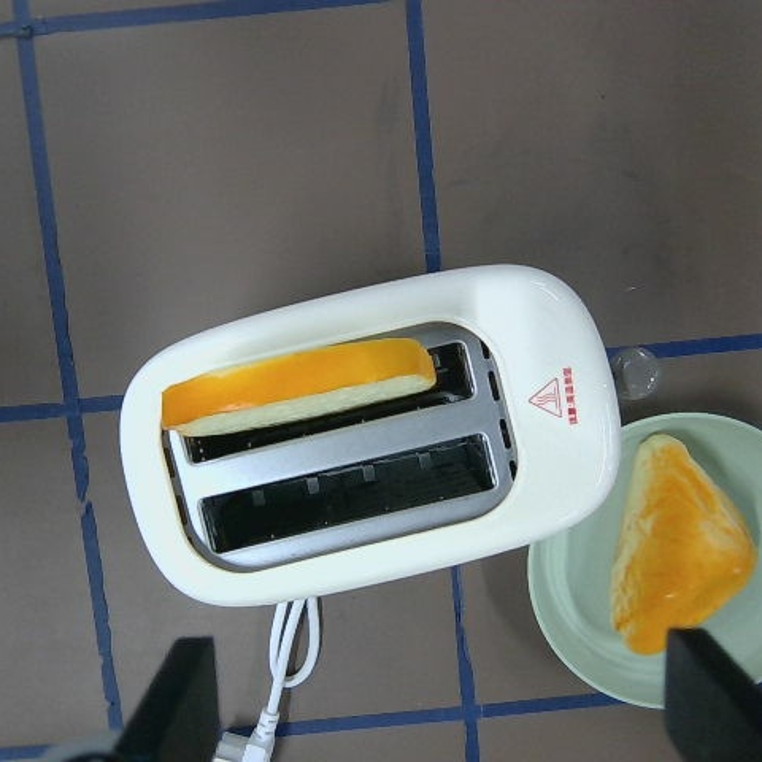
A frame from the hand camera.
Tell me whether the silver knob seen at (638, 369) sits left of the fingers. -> Nope
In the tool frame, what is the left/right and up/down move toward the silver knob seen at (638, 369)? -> Move 0.108 metres right and 0.047 metres up.
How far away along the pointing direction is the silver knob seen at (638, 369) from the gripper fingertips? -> Looks like 0.188 metres.
